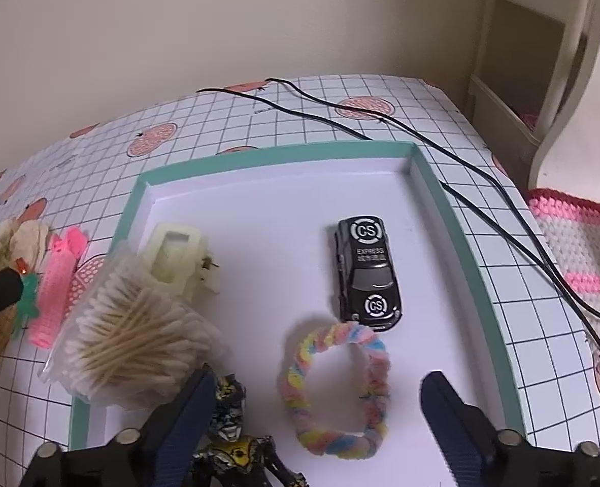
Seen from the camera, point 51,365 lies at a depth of 118 mm.
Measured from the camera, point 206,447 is 112 mm away.
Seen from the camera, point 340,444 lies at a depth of 104 mm.
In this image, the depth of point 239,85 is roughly 411 mm.
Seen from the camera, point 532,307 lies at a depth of 167 mm.
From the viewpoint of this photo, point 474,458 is 54 mm away.
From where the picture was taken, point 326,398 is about 146 mm away.
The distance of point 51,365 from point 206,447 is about 96 mm.
